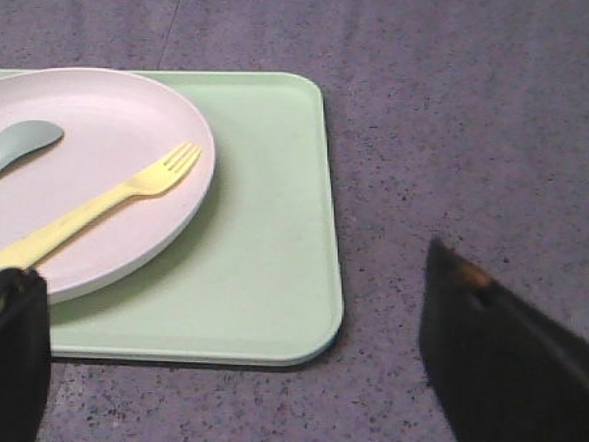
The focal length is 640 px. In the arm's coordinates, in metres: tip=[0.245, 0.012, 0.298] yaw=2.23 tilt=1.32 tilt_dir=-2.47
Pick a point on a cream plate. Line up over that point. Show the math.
Cream plate: at (121, 118)
Spot straight below the gripper: below the image
Offset right in the image ≈ -0.090 m
Offset up in the image ≈ 0.331 m
Image right, in the arm's axes = (cos(yaw), sin(yaw)) = (cos(2.23), sin(2.23)) = (-0.612, 0.790)
Image up, in the arm's axes = (-sin(yaw), cos(yaw)) = (-0.790, -0.612)
Move = offset right × image right + offset up × image up = -0.090 × (-0.612, 0.790) + 0.331 × (-0.790, -0.612) = (-0.206, -0.274) m
Goal = tip + move = (0.245, 0.012) + (-0.206, -0.274) = (0.039, -0.262) m
Length of the move = √((-0.206)² + (-0.274)²) = 0.343 m
Lined up to begin with (within 0.02 m)? 0.343 ≥ 0.02, so no
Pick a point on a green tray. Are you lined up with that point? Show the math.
Green tray: at (242, 290)
Spot straight below the gripper: below the image
Offset right in the image ≈ -0.003 m
Offset up in the image ≈ 0.167 m
Image right, in the arm's axes = (cos(yaw), sin(yaw)) = (cos(2.23), sin(2.23)) = (-0.612, 0.790)
Image up, in the arm's axes = (-sin(yaw), cos(yaw)) = (-0.790, -0.612)
Move = offset right × image right + offset up × image up = -0.003 × (-0.612, 0.790) + 0.167 × (-0.790, -0.612) = (-0.130, -0.105) m
Goal = tip + move = (0.245, 0.012) + (-0.130, -0.105) = (0.115, -0.093) m
Length of the move = √((-0.130)² + (-0.105)²) = 0.167 m
Lined up (within 0.02 m)? 0.167 ≥ 0.02, so no
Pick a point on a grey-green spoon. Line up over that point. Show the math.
Grey-green spoon: at (30, 135)
Spot straight below the gripper: below the image
Offset right in the image ≈ -0.150 m
Offset up in the image ≈ 0.298 m
Image right, in the arm's axes = (cos(yaw), sin(yaw)) = (cos(2.23), sin(2.23)) = (-0.612, 0.790)
Image up, in the arm's axes = (-sin(yaw), cos(yaw)) = (-0.790, -0.612)
Move = offset right × image right + offset up × image up = -0.150 × (-0.612, 0.790) + 0.298 × (-0.790, -0.612) = (-0.144, -0.301) m
Goal = tip + move = (0.245, 0.012) + (-0.144, -0.301) = (0.101, -0.289) m
Length of the move = √((-0.144)² + (-0.301)²) = 0.334 m
Lined up to begin with (within 0.02 m)? 0.334 ≥ 0.02, so no
